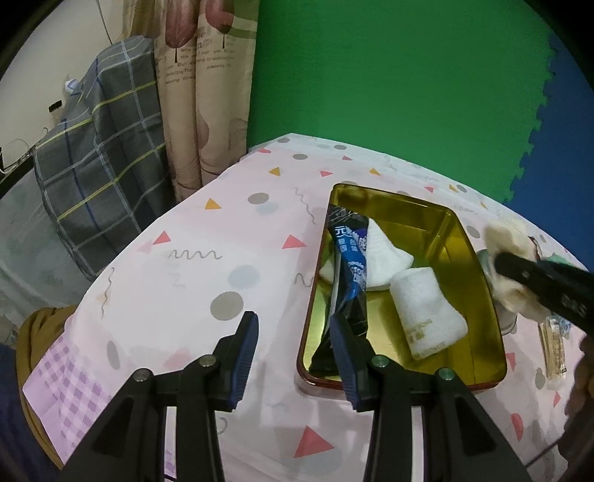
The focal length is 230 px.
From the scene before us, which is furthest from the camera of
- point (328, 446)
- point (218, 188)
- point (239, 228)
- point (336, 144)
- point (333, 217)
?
point (336, 144)

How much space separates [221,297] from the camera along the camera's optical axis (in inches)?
8.39

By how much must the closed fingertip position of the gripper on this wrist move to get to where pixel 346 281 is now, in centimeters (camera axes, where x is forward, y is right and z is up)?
(4.6, 4.3, 1.3)

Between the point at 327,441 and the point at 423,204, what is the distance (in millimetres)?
294

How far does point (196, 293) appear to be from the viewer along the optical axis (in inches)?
8.51

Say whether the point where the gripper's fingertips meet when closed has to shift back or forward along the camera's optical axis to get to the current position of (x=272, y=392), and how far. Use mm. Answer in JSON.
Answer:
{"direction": "forward", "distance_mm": 24}

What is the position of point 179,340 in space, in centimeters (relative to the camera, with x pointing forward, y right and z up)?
(17.9, -10.3, -7.9)

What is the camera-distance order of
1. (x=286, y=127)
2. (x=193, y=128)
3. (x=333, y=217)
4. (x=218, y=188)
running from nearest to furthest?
(x=333, y=217)
(x=218, y=188)
(x=193, y=128)
(x=286, y=127)

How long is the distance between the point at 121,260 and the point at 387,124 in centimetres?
60.9

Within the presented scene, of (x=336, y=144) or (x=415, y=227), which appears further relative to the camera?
(x=336, y=144)

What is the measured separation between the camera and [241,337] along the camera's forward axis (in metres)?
0.095

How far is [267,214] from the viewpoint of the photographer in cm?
30.7

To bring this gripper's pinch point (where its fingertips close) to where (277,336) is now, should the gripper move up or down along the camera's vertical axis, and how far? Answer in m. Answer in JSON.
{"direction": "down", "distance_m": 0.036}

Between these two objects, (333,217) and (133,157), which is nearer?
(333,217)

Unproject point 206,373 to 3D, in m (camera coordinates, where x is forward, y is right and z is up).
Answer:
(0.070, -0.031, -0.043)

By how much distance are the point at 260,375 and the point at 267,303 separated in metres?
0.069

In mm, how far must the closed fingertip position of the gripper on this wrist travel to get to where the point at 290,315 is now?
75

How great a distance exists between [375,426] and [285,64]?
2.327 feet

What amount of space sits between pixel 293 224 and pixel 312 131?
40.8 centimetres

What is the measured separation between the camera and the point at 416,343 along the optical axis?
0.163 metres

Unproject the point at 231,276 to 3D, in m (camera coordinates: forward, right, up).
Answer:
(0.232, -0.064, -0.022)

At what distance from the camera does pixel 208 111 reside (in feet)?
1.232

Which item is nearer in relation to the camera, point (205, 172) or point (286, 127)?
point (205, 172)

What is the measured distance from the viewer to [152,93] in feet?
1.538

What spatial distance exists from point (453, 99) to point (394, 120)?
0.170 metres

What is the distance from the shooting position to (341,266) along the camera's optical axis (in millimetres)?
188

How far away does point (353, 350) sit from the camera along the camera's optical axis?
0.085 meters
